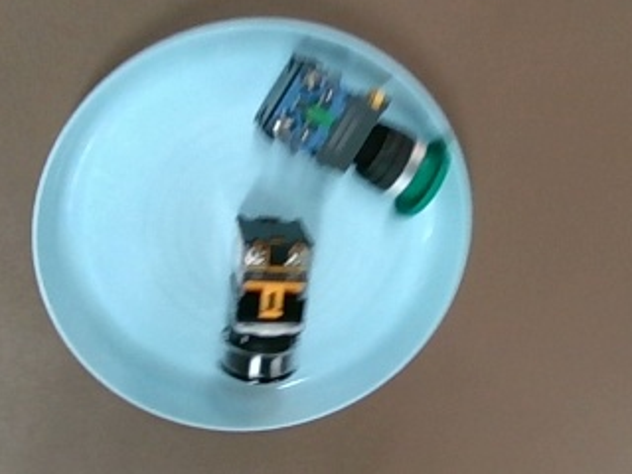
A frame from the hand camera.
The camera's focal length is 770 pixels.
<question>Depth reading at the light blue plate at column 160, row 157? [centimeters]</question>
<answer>31.7 centimetres</answer>
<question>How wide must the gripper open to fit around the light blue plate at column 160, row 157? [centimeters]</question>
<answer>18.3 centimetres</answer>
